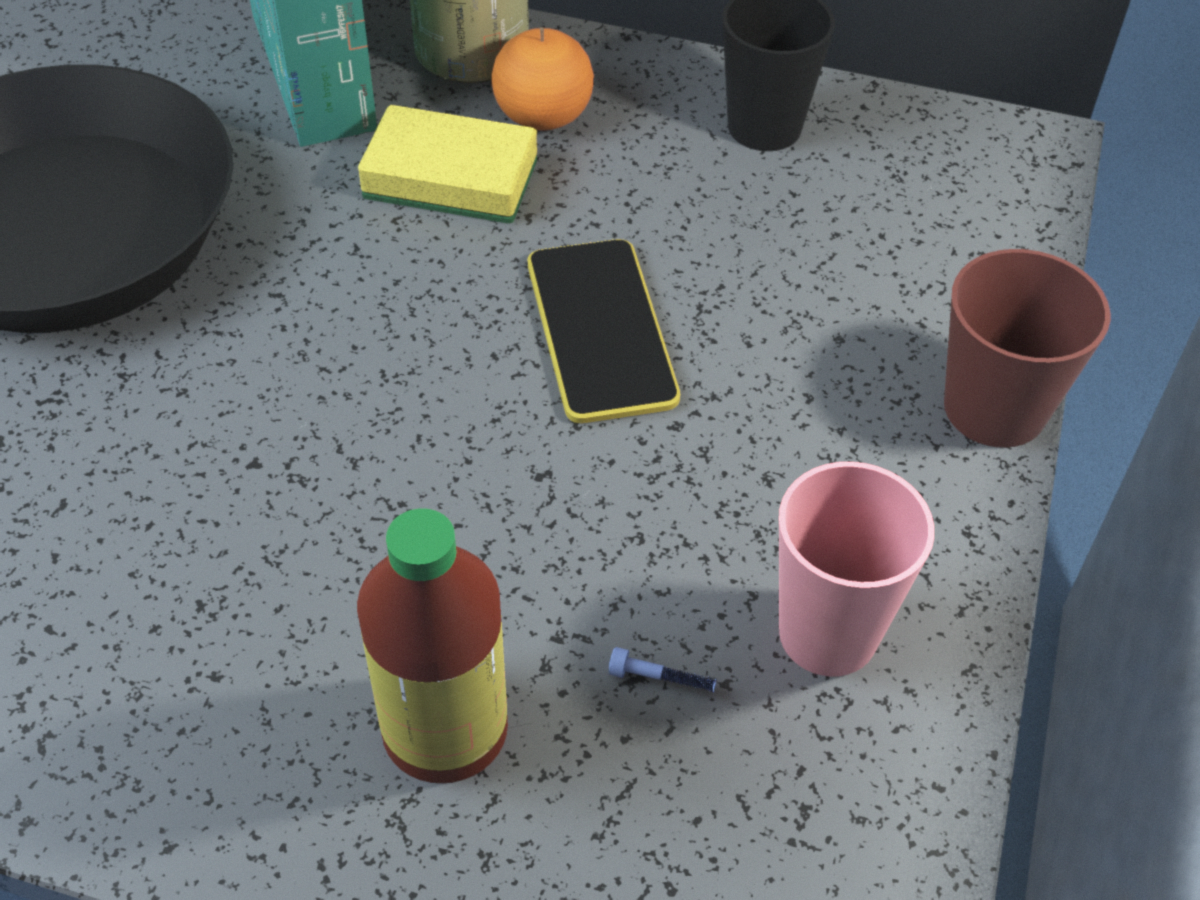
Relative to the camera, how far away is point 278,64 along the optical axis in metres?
1.080

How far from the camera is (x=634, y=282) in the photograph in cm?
99.6

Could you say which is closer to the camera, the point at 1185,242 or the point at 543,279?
the point at 543,279

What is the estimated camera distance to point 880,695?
2.678ft

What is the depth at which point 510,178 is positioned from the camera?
1.026m

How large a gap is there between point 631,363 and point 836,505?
0.201 metres

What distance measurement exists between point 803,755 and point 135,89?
65.7 centimetres

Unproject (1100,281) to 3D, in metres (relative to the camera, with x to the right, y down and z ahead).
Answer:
(0.621, -0.209, 1.887)

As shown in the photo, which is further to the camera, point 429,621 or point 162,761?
point 162,761

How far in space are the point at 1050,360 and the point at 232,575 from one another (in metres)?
0.473

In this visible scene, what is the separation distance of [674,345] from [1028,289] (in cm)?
22.0

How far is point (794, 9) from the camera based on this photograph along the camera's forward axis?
1.065 metres

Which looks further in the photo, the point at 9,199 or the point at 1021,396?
the point at 9,199

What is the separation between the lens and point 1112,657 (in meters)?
1.259

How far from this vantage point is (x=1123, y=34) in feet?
7.232

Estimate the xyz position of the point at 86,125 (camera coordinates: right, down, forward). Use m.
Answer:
(-0.365, -0.231, 1.081)

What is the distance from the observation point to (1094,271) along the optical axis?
1.898 meters
